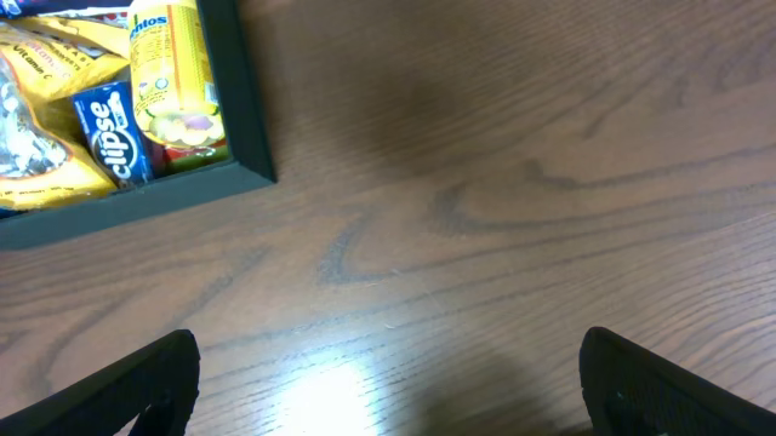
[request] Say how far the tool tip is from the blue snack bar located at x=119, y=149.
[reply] approx. 25.0 cm
